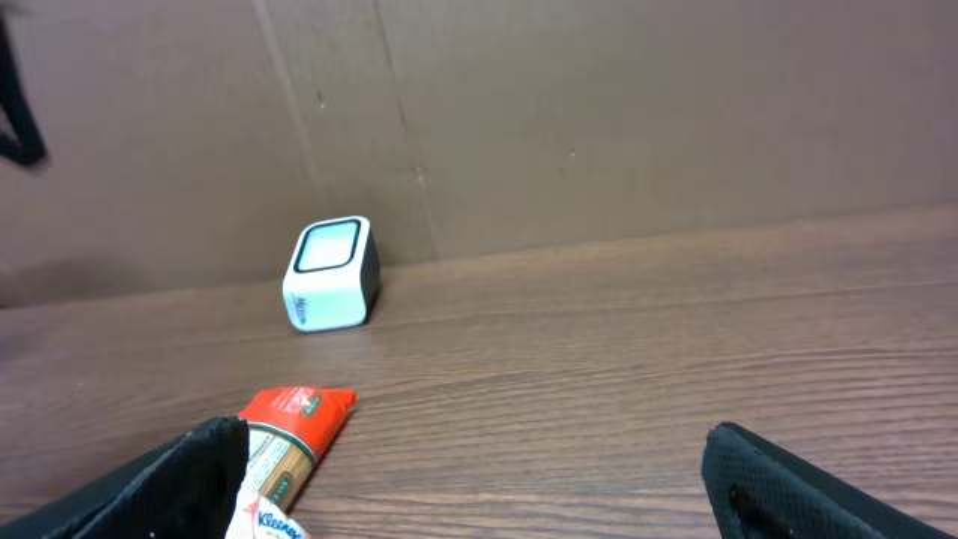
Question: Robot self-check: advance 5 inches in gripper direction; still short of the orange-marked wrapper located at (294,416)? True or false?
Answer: True

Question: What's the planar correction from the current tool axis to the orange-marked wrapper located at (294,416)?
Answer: Left 5.3 inches / down 7.0 inches

